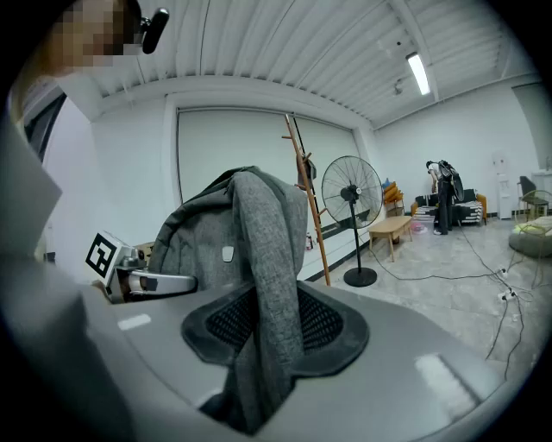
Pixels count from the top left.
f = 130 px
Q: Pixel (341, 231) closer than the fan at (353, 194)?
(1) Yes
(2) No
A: (2)
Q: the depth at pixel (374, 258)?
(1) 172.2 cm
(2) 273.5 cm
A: (1)
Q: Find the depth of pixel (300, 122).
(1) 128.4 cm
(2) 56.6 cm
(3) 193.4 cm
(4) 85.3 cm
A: (3)
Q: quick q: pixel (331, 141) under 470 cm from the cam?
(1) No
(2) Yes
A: (2)
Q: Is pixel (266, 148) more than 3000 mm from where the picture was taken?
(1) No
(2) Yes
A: (1)
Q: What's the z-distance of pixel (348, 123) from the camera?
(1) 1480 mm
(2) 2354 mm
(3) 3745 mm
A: (2)
